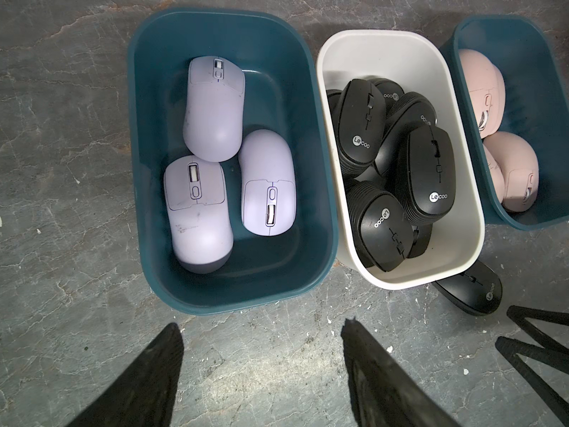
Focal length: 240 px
The image puts pixel (336, 231) at a depth of 9 in.
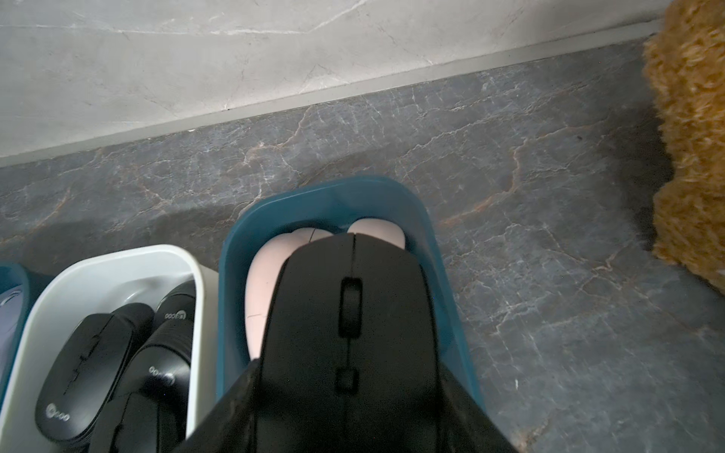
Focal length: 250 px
The image puts pixel (202, 140) at a depth of 13 in.
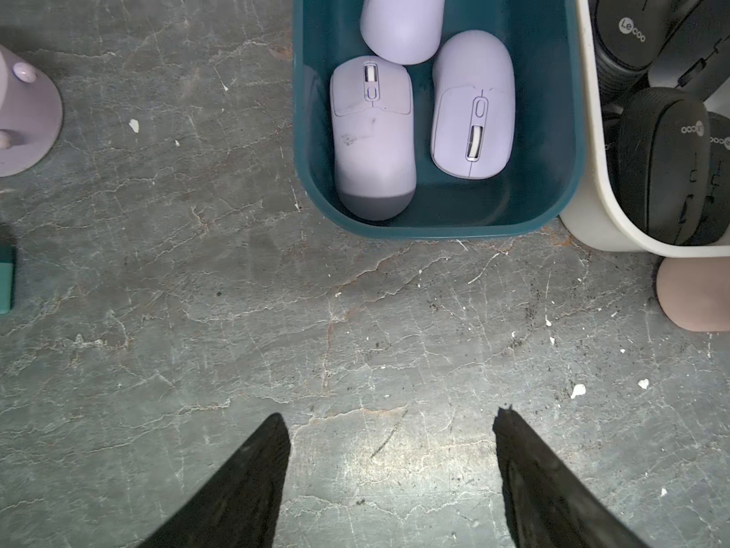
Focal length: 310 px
The image puts pixel (571, 65) at a depth of 7 in.
